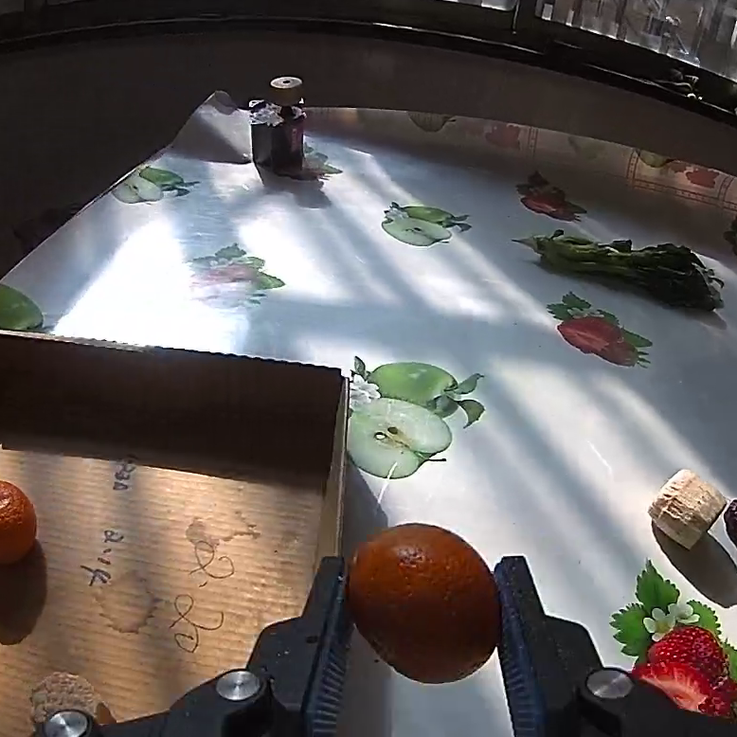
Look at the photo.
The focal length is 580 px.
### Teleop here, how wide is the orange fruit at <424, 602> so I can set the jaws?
29 mm

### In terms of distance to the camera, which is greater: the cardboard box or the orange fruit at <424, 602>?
the cardboard box

